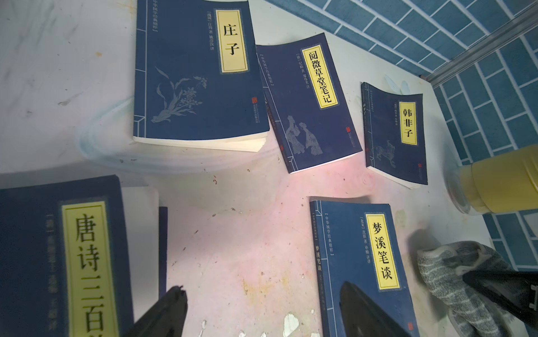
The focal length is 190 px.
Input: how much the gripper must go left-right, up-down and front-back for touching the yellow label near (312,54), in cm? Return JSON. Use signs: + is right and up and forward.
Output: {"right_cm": 7.6, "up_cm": 11.8, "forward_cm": 27.5}
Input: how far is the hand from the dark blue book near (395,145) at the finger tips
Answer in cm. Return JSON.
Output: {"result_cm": 38.0}
